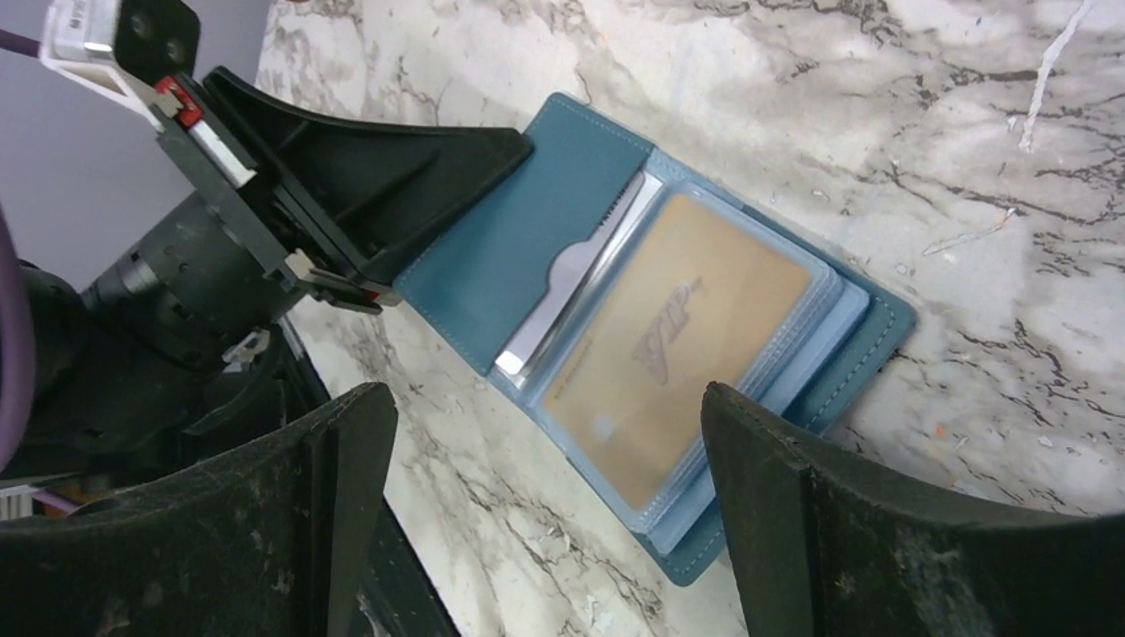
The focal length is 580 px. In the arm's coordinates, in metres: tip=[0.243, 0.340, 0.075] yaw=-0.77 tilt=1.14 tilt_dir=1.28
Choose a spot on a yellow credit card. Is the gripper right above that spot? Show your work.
Yellow credit card: at (677, 345)
Spot straight below the gripper: (647, 388)
Gap right in the picture ≈ 0.009 m
Gap up in the picture ≈ 0.013 m
Picture right, in the arm's axes = (cos(yaw), sin(yaw)) = (cos(-0.77), sin(-0.77)) = (0.718, -0.696)
Picture up, in the arm's axes = (-sin(yaw), cos(yaw)) = (0.696, 0.718)
Move = gap right * picture right + gap up * picture up = 0.009 * (0.718, -0.696) + 0.013 * (0.696, 0.718) = (0.016, 0.003) m
Target = tip + move = (0.243, 0.340) + (0.016, 0.003) = (0.259, 0.343) m
Length of the move = sqrt(0.016^2 + 0.003^2) = 0.016 m
Lined up (within 0.02 m)? 0.016 < 0.02, so yes
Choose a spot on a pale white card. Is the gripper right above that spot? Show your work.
Pale white card: at (568, 289)
Spot straight below the gripper: (647, 388)
Gap right in the picture ≈ -0.032 m
Gap up in the picture ≈ 0.033 m
Picture right, in the arm's axes = (cos(yaw), sin(yaw)) = (cos(-0.77), sin(-0.77)) = (0.718, -0.696)
Picture up, in the arm's axes = (-sin(yaw), cos(yaw)) = (0.696, 0.718)
Move = gap right * picture right + gap up * picture up = -0.032 * (0.718, -0.696) + 0.033 * (0.696, 0.718) = (0.000, 0.046) m
Target = tip + move = (0.243, 0.340) + (0.000, 0.046) = (0.243, 0.386) m
Length of the move = sqrt(0.000^2 + 0.046^2) = 0.046 m
Lined up (within 0.02 m)? 0.046 >= 0.02, so no
